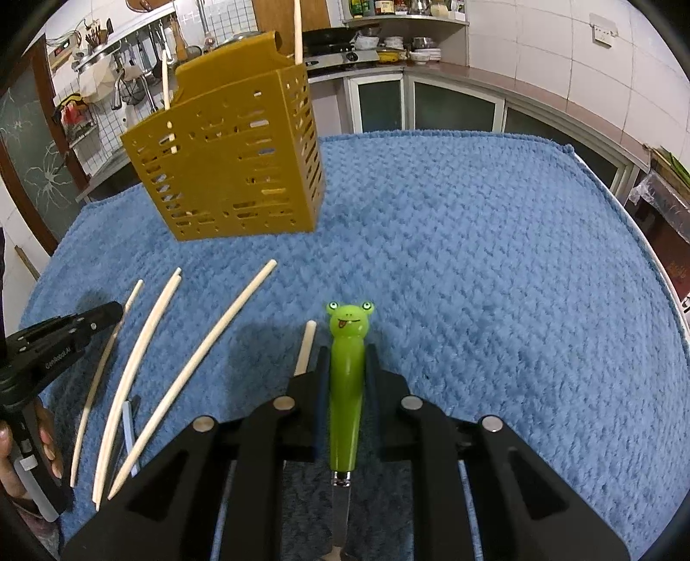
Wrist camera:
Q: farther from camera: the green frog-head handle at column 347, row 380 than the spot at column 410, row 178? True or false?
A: false
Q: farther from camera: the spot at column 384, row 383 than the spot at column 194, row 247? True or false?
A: false
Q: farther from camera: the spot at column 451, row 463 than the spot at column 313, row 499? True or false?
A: false
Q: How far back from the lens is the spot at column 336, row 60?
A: 84.0 cm
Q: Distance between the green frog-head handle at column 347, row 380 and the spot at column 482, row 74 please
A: 138.9 cm
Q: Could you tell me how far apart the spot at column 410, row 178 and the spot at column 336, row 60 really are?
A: 104.3 cm
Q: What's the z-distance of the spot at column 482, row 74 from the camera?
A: 81.6 cm
